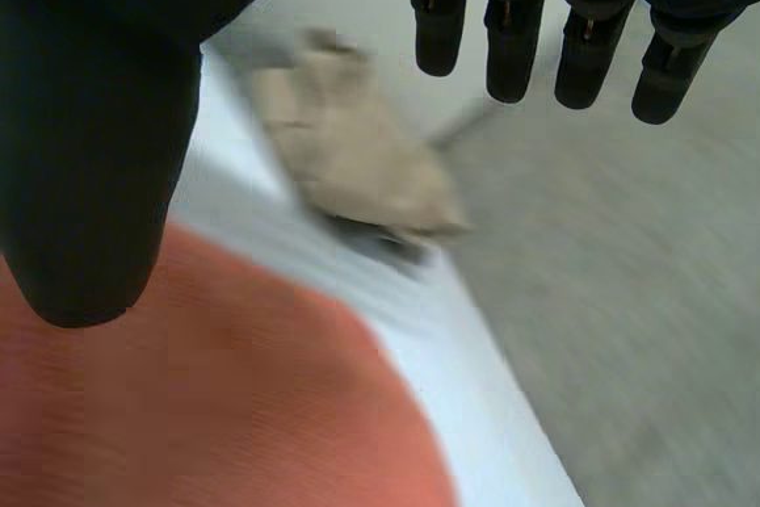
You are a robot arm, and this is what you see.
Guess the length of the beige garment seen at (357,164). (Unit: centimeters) 21.7 centimeters, roughly.
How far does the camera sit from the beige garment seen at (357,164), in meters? It's roughly 0.442 meters from the lens.
